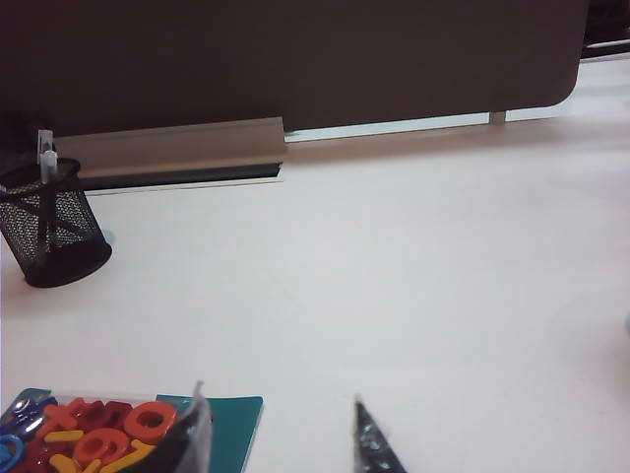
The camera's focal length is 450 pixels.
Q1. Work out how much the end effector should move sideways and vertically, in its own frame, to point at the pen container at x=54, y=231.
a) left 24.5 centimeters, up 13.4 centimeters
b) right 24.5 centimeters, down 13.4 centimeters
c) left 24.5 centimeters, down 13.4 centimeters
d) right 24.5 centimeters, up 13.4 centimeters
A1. c

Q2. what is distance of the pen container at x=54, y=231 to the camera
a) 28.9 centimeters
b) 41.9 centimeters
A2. b

